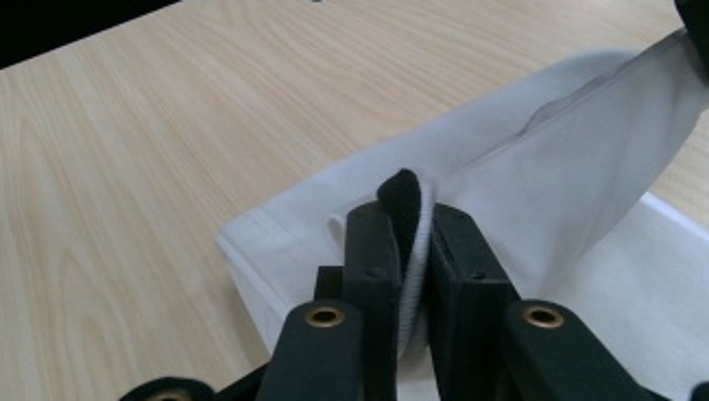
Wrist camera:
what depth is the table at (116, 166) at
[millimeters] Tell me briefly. Roughly 289 millimetres from the viewpoint.
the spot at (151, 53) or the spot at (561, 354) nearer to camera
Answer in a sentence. The nearer one is the spot at (561, 354).
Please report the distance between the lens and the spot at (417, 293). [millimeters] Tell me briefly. 89 millimetres or so.
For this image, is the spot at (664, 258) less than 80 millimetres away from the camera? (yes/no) no
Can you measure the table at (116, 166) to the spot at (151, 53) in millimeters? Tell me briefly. Somewhere around 134 millimetres.
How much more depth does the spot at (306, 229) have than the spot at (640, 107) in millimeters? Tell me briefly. About 95 millimetres further away.
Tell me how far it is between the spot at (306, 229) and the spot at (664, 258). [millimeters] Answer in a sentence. My estimate is 155 millimetres.
